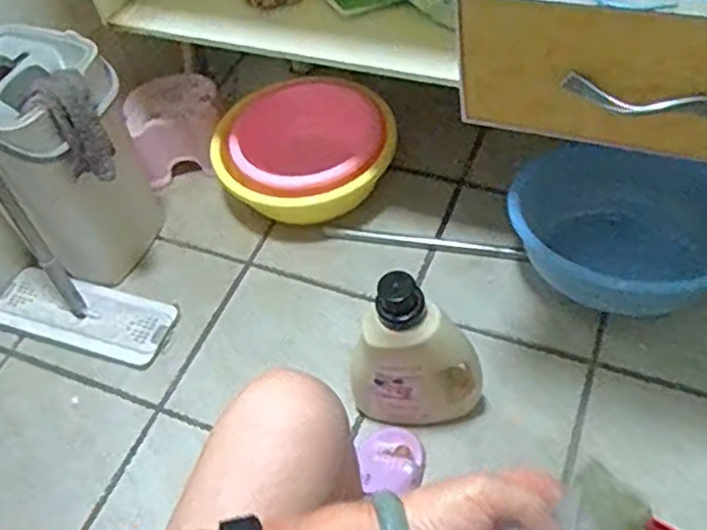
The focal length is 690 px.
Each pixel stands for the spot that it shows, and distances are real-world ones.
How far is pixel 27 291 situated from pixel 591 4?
1077mm

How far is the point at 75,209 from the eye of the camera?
4.495 ft

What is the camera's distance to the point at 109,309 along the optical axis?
1192 mm

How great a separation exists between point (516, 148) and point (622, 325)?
377mm

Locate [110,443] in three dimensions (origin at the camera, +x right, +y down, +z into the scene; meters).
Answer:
(-0.374, 0.275, 1.063)

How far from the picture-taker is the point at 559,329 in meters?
1.090

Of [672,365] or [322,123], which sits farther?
[322,123]

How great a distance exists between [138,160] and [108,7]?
1.121ft

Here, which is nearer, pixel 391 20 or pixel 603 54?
pixel 603 54

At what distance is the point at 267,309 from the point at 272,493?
27.90 inches

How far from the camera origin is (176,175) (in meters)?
1.379

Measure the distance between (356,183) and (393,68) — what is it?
0.799 ft

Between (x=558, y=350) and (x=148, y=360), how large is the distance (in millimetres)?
662

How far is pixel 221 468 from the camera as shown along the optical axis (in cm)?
50.1

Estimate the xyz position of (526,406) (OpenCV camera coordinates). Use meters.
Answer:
(0.254, 0.209, 1.015)

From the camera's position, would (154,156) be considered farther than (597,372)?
Yes

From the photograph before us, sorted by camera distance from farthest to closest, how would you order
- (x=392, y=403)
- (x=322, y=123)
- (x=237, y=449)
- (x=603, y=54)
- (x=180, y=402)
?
(x=322, y=123), (x=180, y=402), (x=392, y=403), (x=603, y=54), (x=237, y=449)

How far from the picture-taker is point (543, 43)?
23.08 inches

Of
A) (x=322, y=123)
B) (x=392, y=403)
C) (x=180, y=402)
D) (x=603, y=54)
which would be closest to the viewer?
(x=603, y=54)

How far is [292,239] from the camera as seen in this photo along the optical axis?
50.14 inches

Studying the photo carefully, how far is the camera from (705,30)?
516mm

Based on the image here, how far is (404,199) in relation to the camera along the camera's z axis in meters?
1.296

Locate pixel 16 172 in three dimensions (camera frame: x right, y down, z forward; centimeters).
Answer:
(-60.6, -16.5, 123.9)
